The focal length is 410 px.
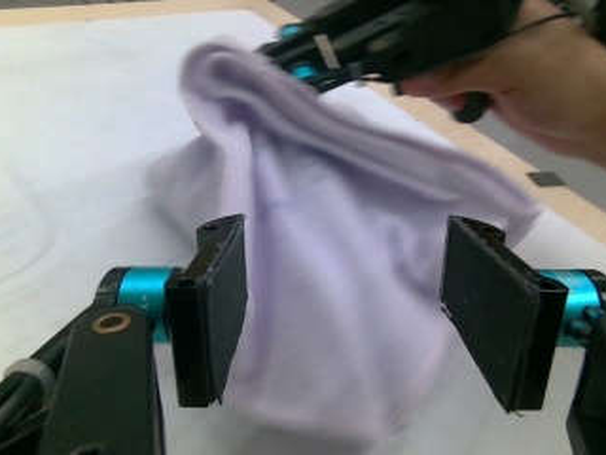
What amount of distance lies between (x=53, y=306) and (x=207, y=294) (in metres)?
0.148

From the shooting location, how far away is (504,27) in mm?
194

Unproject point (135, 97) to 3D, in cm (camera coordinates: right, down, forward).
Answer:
(-12.5, -9.7, 30.7)

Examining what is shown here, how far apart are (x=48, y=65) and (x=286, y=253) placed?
248mm

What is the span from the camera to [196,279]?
7.2cm

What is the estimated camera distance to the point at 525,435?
0.204 m

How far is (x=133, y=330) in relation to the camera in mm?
65

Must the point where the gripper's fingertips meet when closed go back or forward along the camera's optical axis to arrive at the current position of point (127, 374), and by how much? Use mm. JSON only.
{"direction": "back", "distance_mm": 57}

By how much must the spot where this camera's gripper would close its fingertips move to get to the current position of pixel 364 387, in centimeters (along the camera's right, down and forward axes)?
(1.7, 6.3, 6.8)

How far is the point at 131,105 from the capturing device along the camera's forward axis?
0.982 ft

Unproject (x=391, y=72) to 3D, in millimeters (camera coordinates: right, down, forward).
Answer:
(45, -79, 209)

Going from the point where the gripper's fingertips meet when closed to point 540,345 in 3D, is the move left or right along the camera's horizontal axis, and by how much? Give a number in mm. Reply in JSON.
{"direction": "right", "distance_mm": 31}

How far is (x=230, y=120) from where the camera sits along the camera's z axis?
0.690ft

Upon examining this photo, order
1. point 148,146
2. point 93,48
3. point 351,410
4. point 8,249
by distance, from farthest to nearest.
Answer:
1. point 93,48
2. point 148,146
3. point 8,249
4. point 351,410

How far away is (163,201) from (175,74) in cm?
15.9

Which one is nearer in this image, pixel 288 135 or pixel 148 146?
pixel 288 135

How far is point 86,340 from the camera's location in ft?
0.205

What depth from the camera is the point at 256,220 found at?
0.205m

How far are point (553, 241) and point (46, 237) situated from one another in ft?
1.166

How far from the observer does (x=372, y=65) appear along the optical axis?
20.7cm

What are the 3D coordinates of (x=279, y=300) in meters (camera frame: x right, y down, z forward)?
(-0.011, 0.034, 0.195)

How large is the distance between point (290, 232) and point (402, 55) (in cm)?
10.5

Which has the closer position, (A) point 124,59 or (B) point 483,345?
(B) point 483,345

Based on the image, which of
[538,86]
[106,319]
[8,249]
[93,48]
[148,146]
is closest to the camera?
[106,319]

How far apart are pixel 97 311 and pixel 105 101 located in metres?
0.269

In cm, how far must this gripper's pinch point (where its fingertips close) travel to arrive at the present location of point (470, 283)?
3.5
